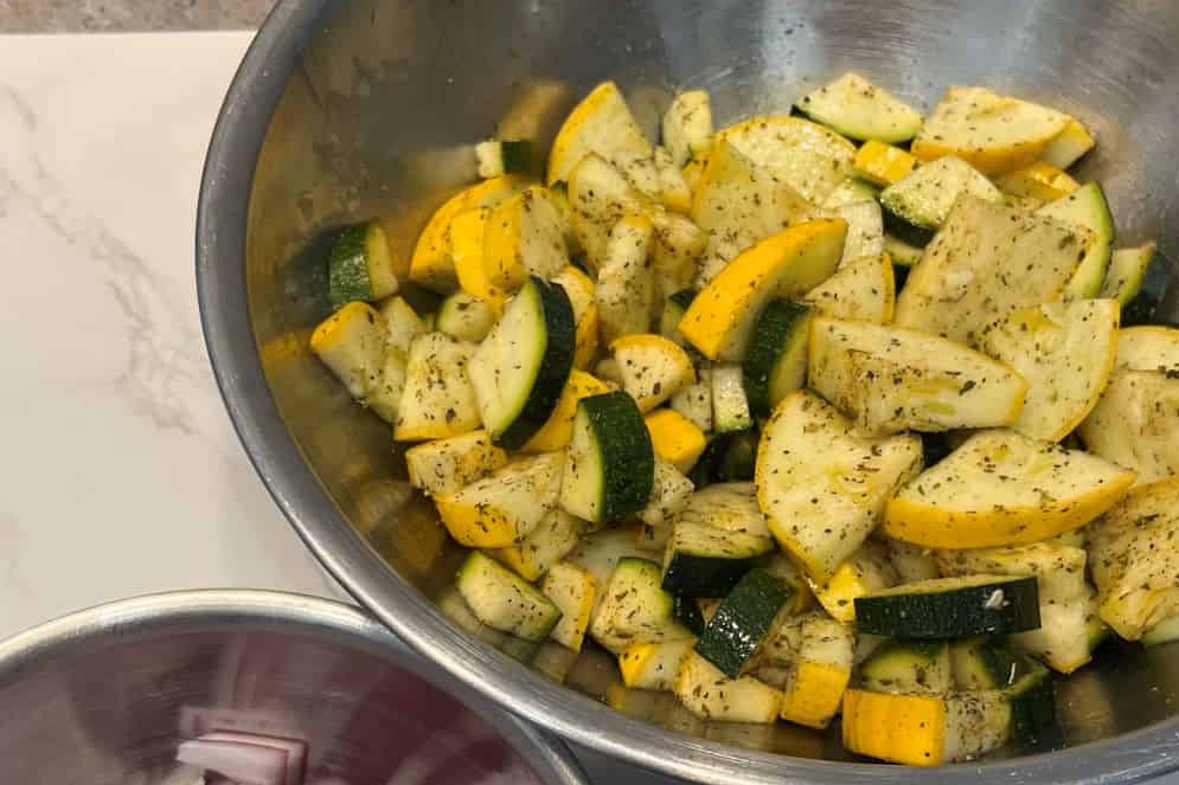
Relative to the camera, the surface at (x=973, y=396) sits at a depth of 44.2 centimeters.
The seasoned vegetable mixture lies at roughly 45.2 centimeters from the camera.
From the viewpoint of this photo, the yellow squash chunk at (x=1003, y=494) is 43.1 centimeters away.
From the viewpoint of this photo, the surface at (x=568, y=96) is 51.4 centimeters away.
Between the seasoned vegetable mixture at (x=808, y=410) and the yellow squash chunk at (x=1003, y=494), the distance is 5.0 centimeters.
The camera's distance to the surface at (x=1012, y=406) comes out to 44.7 centimeters.
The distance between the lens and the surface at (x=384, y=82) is 47.5 centimeters.
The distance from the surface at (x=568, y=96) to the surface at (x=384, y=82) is 6.0 centimeters.
